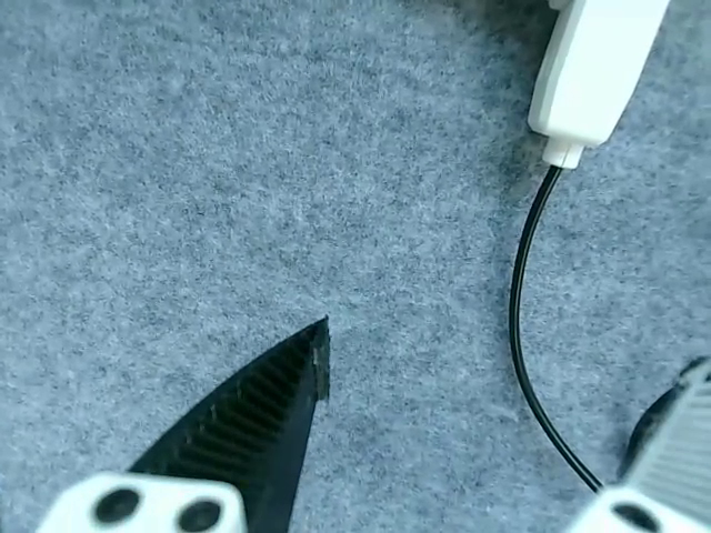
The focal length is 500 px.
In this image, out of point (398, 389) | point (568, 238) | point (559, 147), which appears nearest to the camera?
point (559, 147)

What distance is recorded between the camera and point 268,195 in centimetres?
17.2

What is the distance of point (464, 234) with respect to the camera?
16.7 centimetres

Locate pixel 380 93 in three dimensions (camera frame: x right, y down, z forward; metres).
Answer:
(0.008, -0.055, 0.158)

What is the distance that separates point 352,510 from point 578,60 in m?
0.18

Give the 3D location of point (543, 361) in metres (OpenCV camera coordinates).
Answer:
(0.066, 0.033, 0.176)

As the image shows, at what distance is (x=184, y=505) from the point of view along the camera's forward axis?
0.234 feet

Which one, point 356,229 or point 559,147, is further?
point 356,229

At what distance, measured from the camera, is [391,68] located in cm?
15.6

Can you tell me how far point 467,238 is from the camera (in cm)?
16.7

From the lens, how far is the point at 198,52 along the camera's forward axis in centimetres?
16.2

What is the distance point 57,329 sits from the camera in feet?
0.65

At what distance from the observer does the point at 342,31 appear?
0.507 ft

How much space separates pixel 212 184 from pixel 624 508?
149 mm

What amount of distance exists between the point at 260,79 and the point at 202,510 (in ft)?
0.43

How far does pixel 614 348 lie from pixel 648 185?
5.5 centimetres

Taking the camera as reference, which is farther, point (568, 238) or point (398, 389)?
point (398, 389)

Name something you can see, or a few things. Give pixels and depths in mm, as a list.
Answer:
- white adapter [589,67]: 124 mm
